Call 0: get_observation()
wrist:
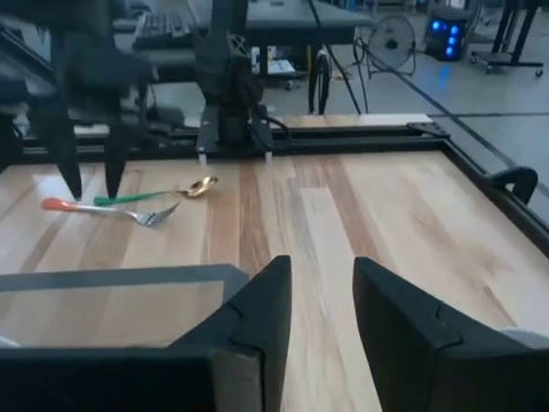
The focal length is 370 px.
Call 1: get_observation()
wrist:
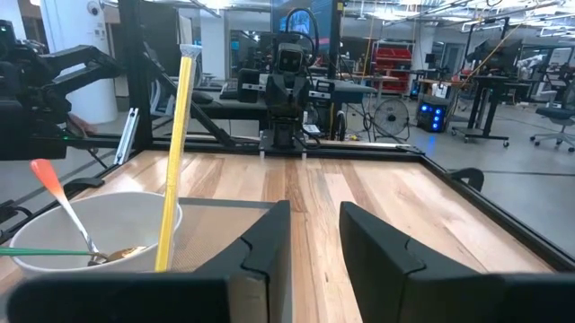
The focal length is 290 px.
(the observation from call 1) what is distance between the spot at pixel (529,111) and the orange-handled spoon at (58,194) 674.6 centimetres
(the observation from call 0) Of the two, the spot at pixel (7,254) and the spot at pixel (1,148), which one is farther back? the spot at pixel (1,148)
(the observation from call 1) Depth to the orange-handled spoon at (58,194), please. 32.6 centimetres
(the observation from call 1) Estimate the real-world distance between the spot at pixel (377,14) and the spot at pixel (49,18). 419.0 centimetres
